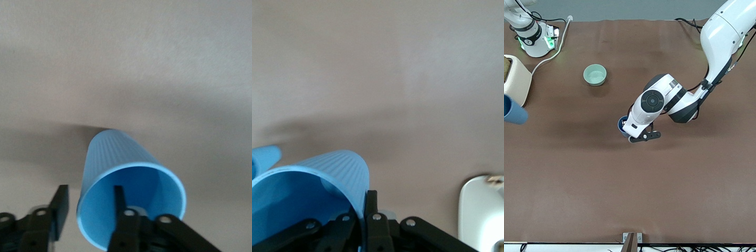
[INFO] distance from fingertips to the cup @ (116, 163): 5.7 cm
